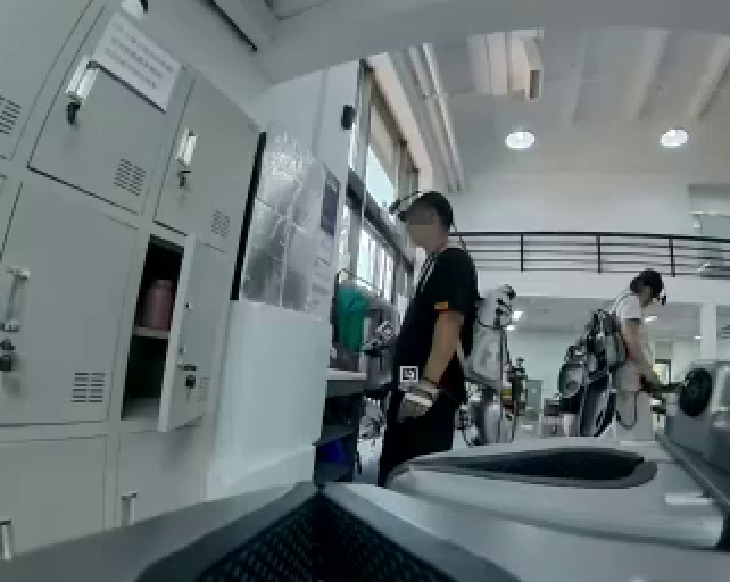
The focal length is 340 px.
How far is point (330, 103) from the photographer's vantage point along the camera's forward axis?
2488 millimetres

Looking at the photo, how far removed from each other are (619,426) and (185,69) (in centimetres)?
277.2

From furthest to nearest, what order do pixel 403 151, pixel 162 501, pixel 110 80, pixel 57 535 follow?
pixel 403 151, pixel 162 501, pixel 110 80, pixel 57 535

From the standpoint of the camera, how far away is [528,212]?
5.940 m

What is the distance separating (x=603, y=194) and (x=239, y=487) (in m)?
6.916

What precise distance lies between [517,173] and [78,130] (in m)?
6.818

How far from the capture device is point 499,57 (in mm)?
4182

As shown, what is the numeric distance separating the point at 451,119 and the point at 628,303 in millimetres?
4265

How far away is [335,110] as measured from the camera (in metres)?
2.548

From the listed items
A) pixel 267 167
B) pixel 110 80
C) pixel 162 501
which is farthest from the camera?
pixel 267 167

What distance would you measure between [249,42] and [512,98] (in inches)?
181.41

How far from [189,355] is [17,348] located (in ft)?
1.147

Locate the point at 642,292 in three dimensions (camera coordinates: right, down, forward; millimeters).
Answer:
(1907, -23, 2073)

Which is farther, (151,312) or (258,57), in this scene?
(258,57)

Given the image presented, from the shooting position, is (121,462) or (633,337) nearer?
(121,462)

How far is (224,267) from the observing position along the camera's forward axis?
0.877 meters

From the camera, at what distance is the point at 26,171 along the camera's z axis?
42.2 cm

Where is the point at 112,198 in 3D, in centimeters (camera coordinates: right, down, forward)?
(-51.3, -20.2, 59.2)

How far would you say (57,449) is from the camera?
45.7 centimetres

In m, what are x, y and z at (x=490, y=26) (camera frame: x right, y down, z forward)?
(0.611, -1.248, 1.398)

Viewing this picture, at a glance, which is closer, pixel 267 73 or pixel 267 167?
pixel 267 167

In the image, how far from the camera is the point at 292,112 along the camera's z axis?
2.026 meters

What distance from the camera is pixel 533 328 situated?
6003 mm
